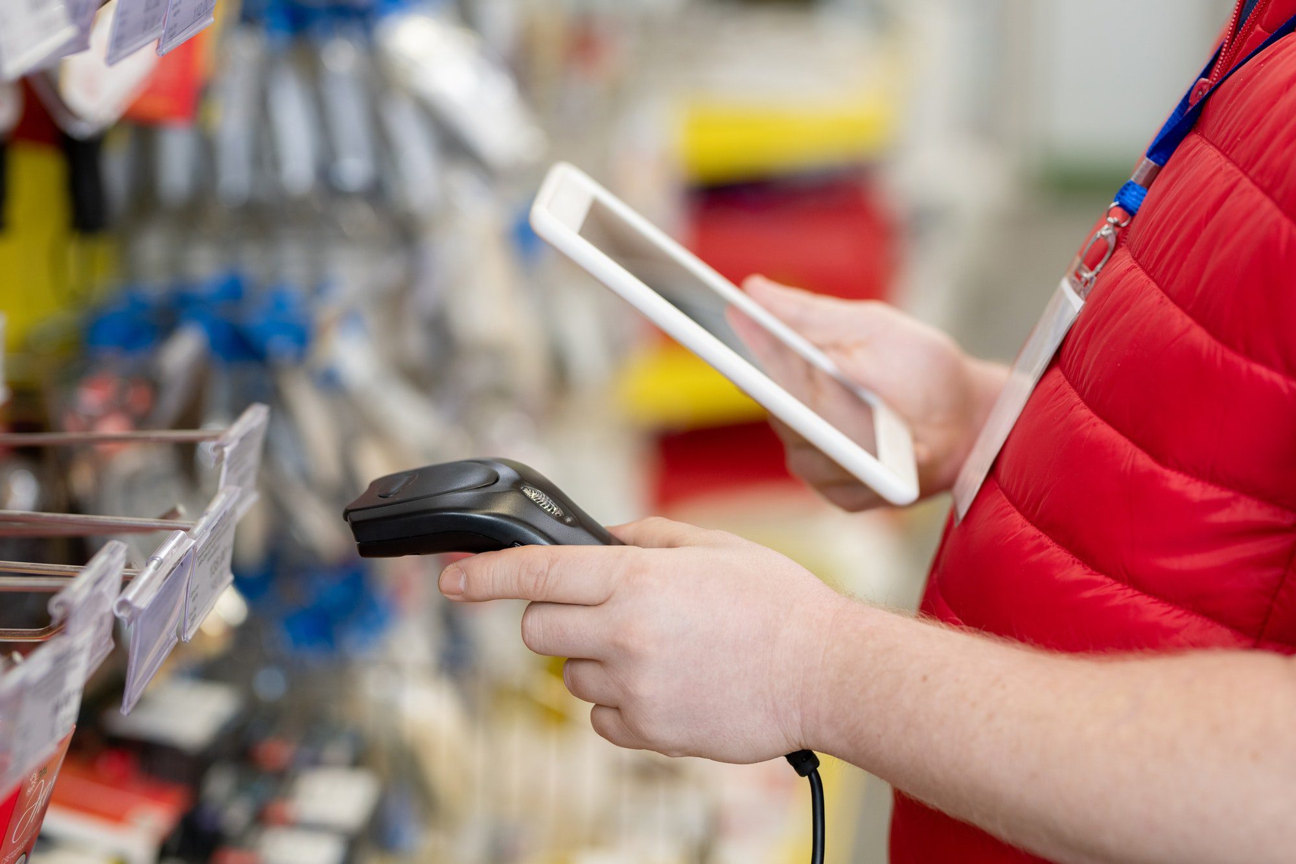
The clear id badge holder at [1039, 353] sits 0.687 metres from the camera.
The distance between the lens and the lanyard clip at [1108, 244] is 0.680 metres.
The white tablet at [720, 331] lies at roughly 0.743 metres from the camera.
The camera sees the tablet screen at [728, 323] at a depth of 0.767 metres.
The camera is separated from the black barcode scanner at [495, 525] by 0.609 metres.
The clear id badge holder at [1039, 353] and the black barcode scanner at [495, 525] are 0.226 metres apart.
